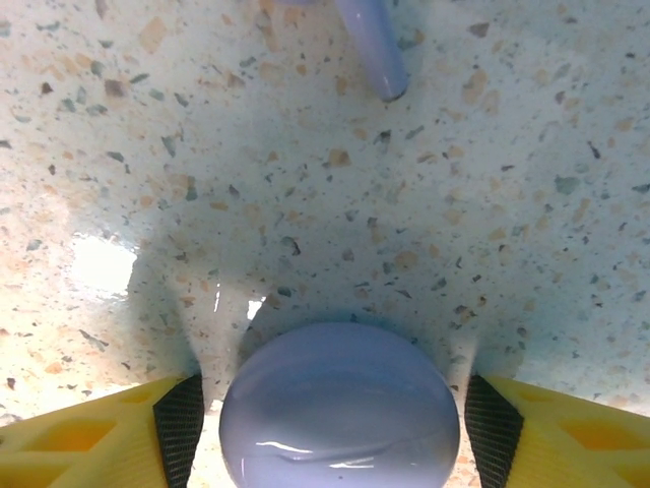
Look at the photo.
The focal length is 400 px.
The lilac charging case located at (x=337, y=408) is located 0.9 in from the end effector's fingertips.
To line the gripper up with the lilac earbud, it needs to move 0.2 in to the right.
